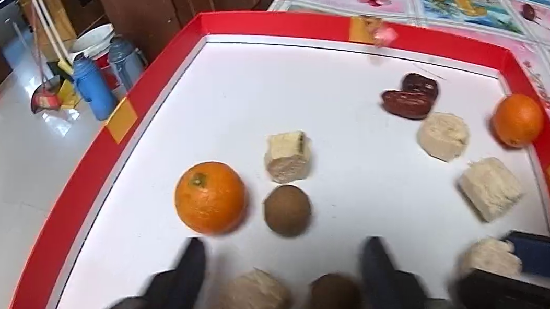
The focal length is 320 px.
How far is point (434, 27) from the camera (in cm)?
27.6
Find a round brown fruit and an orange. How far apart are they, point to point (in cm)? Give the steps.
Round brown fruit: pixel (287, 209), depth: about 13.1 cm
Orange: pixel (209, 190), depth: about 13.0 cm
Gap across the image: about 3.3 cm
Depth gap = 13.1 - 13.0 = 0.1 cm
Distance = sqrt(gap across the image^2 + depth gap^2) = sqrt(3.3^2 + 0.1^2) = 3.3 cm
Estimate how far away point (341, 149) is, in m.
0.174
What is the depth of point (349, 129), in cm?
18.4
